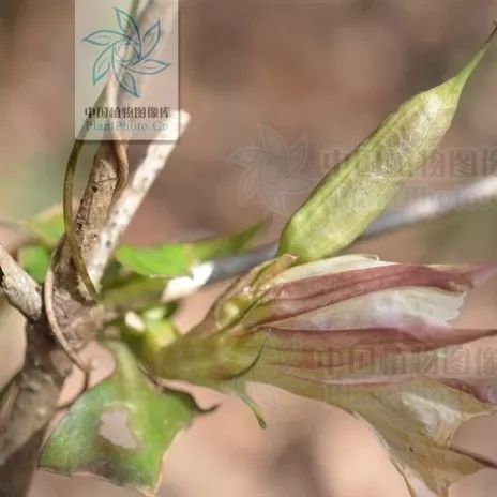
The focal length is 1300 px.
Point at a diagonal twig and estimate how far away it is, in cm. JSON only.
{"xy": [132, 196], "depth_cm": 13.9}
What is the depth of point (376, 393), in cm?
12.7
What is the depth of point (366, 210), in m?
0.133
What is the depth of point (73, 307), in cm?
12.9
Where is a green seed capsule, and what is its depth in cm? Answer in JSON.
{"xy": [373, 171], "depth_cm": 13.1}
